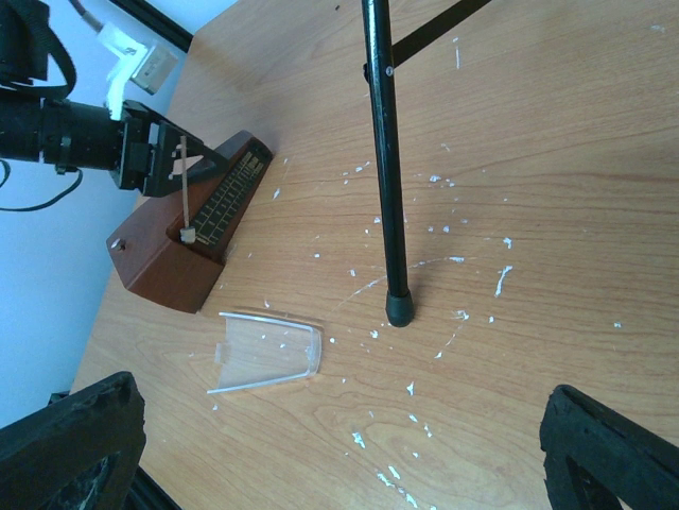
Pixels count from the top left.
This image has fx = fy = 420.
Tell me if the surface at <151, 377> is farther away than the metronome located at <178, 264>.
Yes
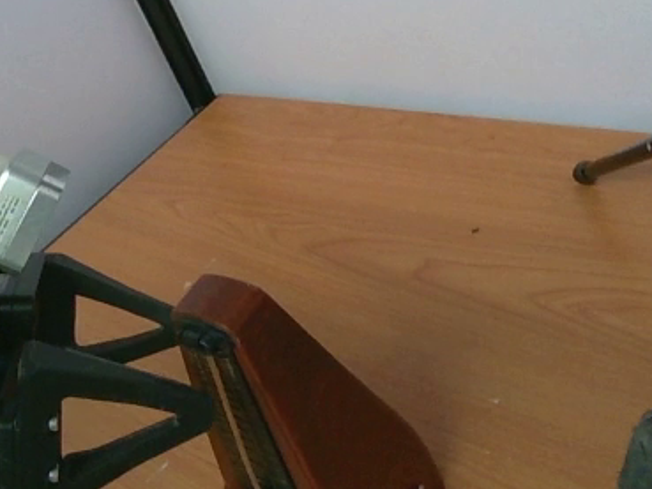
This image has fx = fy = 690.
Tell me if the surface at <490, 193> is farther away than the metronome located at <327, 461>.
Yes
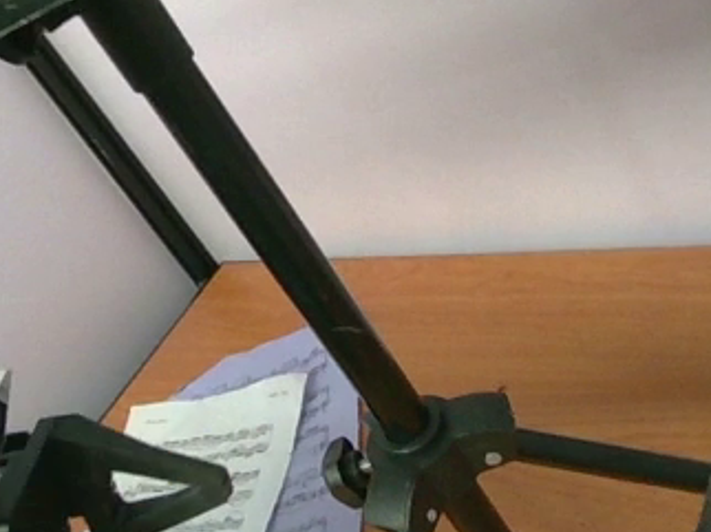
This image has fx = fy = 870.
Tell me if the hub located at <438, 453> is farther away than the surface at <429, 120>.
No
